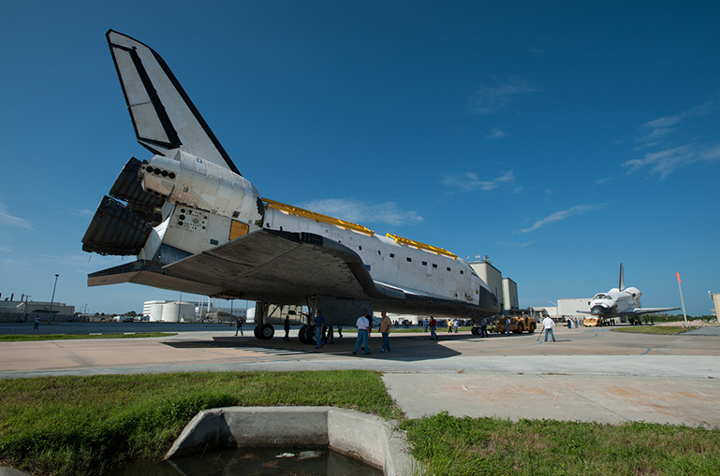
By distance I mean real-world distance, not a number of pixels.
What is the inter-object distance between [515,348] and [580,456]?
35.3 feet

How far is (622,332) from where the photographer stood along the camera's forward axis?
24.7 m

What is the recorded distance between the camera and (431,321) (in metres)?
16.6

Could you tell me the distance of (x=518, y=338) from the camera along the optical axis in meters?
19.0

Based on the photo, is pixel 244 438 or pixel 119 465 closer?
pixel 119 465

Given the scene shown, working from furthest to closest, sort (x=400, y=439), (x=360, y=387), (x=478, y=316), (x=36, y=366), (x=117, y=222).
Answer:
(x=478, y=316)
(x=117, y=222)
(x=36, y=366)
(x=360, y=387)
(x=400, y=439)

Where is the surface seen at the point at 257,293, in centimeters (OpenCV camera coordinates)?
(-398, 216, 1391)

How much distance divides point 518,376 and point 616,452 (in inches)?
137

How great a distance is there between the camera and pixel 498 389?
479cm

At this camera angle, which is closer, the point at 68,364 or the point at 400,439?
the point at 400,439

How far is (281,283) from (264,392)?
753 centimetres

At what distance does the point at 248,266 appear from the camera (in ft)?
31.8

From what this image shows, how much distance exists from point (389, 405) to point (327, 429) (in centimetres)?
69

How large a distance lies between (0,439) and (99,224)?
986 cm

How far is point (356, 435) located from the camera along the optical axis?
330cm

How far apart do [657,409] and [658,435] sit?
1320mm

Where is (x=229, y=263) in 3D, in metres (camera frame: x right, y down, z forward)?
(-3.43, 0.68, 9.49)

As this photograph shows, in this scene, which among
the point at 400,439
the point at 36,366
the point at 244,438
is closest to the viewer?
the point at 400,439

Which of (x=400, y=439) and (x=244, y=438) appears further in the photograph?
(x=244, y=438)

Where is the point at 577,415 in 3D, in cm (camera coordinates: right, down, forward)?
(218, 179, 357)

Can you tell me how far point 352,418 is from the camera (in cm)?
337

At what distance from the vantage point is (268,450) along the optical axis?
3441mm

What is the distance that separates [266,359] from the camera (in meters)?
8.47
